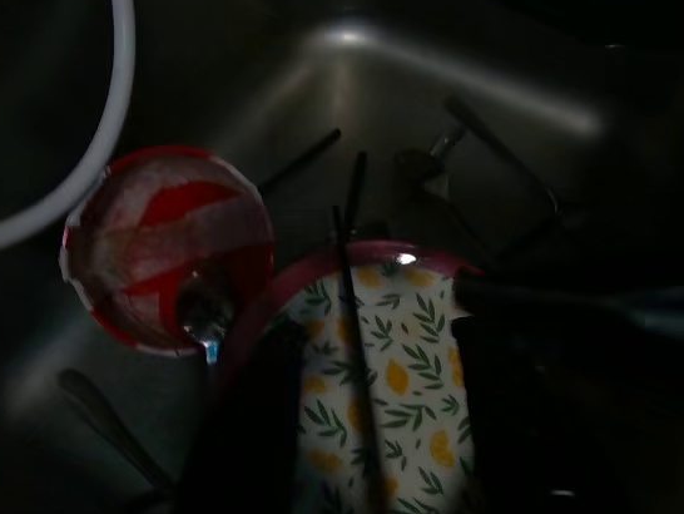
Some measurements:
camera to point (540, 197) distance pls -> 39.1 centimeters
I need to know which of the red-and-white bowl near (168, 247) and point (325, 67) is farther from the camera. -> point (325, 67)
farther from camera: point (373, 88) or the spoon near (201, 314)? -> point (373, 88)
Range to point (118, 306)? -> 29.5 centimeters
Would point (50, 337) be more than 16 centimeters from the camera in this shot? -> yes
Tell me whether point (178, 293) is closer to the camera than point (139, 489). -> no
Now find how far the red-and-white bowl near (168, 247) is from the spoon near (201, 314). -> 5.2 centimeters
